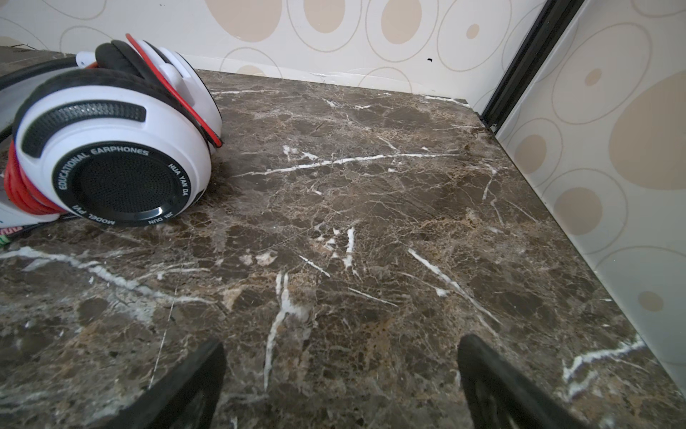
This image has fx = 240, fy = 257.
Input: Going by the picture from the wrist, should the gripper shift up or shift down to point at the white-and-black headphones?
Output: up
Input: Give me the depth of the marble. Measure in inches. Digits only.
Output: 8.6
Input: If we only count the gripper's forward direction, how far is the white-and-black headphones from the fingertips in inches? Digits only.
Output: 3.2
Input: Which way is the marble from the fingertips, left or right, and how far in inches?
Output: 1.1 to the right
Input: The white-and-black headphones, left of the hand or right of it?
Output: left
